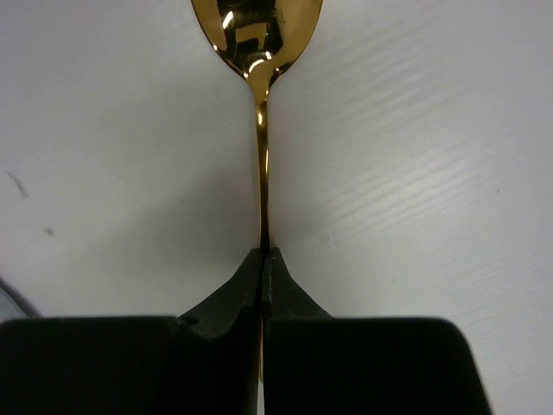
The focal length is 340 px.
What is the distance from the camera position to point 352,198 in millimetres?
137

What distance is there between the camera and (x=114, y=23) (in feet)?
0.35

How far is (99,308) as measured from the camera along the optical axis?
0.16 m

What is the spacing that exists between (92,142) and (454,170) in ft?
0.45

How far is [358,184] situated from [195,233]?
6.9 centimetres

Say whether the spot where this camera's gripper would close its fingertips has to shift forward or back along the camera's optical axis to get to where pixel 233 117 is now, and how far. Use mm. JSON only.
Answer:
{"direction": "back", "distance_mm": 27}

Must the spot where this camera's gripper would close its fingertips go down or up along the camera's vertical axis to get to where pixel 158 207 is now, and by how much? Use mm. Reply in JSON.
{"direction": "up", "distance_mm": 20}

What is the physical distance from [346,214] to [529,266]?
9.2 cm

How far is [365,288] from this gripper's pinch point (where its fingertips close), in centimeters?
5.0

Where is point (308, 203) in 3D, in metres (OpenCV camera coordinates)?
(0.012, -0.003, 0.138)

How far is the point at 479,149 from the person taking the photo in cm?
12.9

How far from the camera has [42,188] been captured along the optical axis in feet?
0.43

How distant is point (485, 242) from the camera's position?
0.487 feet

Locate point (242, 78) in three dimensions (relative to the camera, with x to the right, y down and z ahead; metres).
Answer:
(-0.012, -0.045, 0.115)

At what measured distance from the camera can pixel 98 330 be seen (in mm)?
33

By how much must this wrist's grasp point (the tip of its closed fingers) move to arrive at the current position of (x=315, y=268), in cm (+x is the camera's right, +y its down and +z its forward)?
(2.2, 0.7, 0.3)

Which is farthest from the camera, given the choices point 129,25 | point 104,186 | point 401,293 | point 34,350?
point 401,293

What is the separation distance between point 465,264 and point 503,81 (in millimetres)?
78

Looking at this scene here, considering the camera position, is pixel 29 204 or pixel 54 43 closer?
pixel 54 43

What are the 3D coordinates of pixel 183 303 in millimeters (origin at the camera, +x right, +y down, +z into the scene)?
(-44, 44, 159)

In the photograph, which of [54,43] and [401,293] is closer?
[54,43]

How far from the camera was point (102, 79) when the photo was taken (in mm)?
115

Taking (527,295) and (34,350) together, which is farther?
(527,295)

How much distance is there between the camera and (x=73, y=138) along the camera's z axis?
0.12 m

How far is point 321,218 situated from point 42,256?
0.398 feet

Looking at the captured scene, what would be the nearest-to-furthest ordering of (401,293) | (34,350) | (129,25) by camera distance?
(34,350) → (129,25) → (401,293)

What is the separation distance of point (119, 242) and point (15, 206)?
42mm
